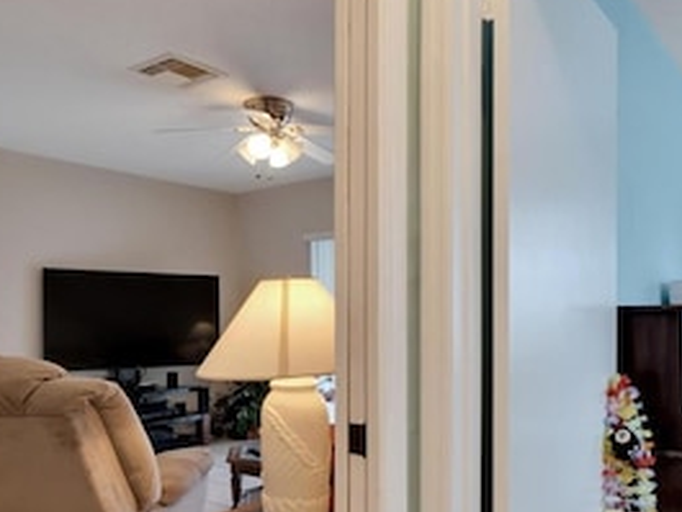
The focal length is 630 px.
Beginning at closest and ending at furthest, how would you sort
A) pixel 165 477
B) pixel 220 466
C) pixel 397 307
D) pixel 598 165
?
pixel 397 307 → pixel 598 165 → pixel 165 477 → pixel 220 466

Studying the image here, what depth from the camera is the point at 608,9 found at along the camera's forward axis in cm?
227

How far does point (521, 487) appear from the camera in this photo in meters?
1.27

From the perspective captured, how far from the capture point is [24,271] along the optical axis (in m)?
5.01

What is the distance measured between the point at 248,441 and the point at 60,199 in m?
2.54

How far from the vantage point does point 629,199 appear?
2242mm

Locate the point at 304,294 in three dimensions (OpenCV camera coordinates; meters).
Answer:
(-0.08, 0.11, 1.72)

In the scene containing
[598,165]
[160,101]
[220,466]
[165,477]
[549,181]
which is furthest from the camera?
[220,466]

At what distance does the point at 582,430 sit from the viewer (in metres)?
1.58

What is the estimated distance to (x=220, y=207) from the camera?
6352 mm

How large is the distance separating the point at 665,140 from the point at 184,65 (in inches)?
91.1

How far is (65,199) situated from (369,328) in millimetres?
4677

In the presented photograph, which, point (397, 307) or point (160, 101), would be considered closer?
point (397, 307)

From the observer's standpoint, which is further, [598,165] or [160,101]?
[160,101]

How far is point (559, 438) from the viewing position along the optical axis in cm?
144

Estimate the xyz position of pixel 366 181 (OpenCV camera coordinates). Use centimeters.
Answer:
(6, -13, 119)

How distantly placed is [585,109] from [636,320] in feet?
2.55

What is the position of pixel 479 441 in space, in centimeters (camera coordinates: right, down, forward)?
(29, 38, 123)

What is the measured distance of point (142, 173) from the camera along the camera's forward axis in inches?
223

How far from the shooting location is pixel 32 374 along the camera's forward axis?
6.79 ft

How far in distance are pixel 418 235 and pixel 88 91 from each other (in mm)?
2988

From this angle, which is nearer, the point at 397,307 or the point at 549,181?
the point at 397,307

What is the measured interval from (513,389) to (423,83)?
64 cm
